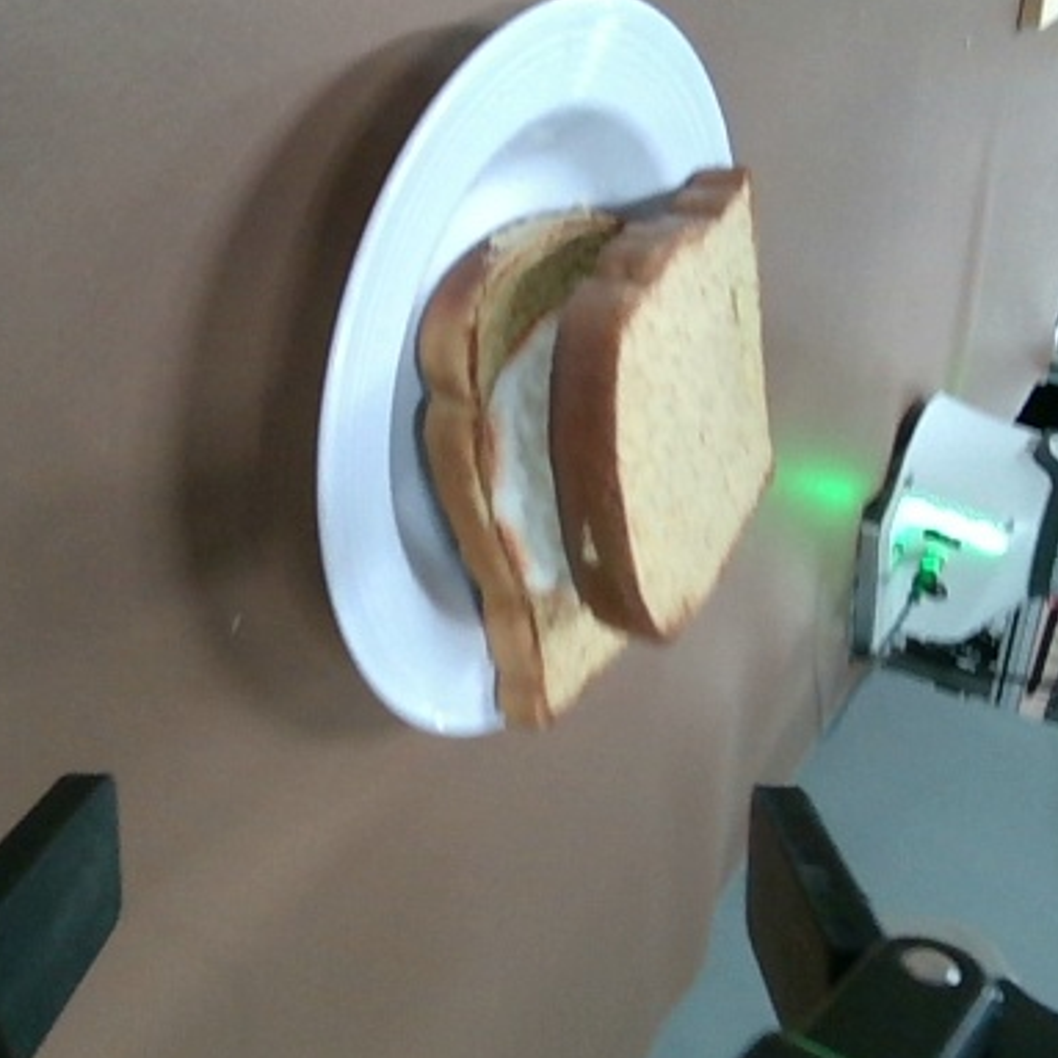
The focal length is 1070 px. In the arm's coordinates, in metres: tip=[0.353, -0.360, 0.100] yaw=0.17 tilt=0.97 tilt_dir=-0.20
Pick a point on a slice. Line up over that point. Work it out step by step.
Slice: at (656, 385)
Where the gripper would land: (30, 622)
Offset right in the image ≈ 0.141 m
Offset up in the image ≈ 0.025 m
Image right, in the arm's axes = (cos(yaw), sin(yaw)) = (cos(0.17), sin(0.17)) = (0.986, 0.169)
Image up, in the arm's axes = (-sin(yaw), cos(yaw)) = (-0.169, 0.986)
Move = offset right · image right + offset up · image up = 0.141 · (0.986, 0.169) + 0.025 · (-0.169, 0.986) = (0.135, 0.048) m
Target = tip + move = (0.353, -0.360) + (0.135, 0.048) = (0.488, -0.312) m
Length of the move = √(0.135² + 0.048²) = 0.143 m
Already lined up (within 0.02 m)? 0.143 ≥ 0.02, so no
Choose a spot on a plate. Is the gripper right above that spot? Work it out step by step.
Plate: at (584, 103)
Where the gripper would land: (30, 622)
Offset right in the image ≈ 0.171 m
Offset up in the image ≈ 0.092 m
Image right, in the arm's axes = (cos(yaw), sin(yaw)) = (cos(0.17), sin(0.17)) = (0.986, 0.169)
Image up, in the arm's axes = (-sin(yaw), cos(yaw)) = (-0.169, 0.986)
Move = offset right · image right + offset up · image up = 0.171 · (0.986, 0.169) + 0.092 · (-0.169, 0.986) = (0.153, 0.120) m
Target = tip + move = (0.353, -0.360) + (0.153, 0.120) = (0.506, -0.240) m
Length of the move = √(0.153² + 0.120²) = 0.194 m
Lined up (within 0.02 m)? 0.194 ≥ 0.02, so no
